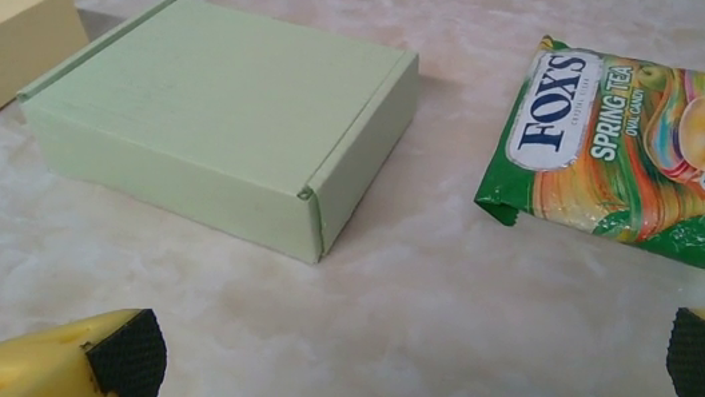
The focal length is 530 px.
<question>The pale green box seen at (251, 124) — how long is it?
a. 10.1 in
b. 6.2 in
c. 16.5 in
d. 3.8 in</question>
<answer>b</answer>
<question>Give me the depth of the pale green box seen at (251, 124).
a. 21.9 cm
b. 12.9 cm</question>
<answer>a</answer>
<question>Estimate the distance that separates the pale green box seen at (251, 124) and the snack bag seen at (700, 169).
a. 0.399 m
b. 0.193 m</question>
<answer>b</answer>
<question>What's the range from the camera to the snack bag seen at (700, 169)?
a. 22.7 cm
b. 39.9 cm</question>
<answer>a</answer>
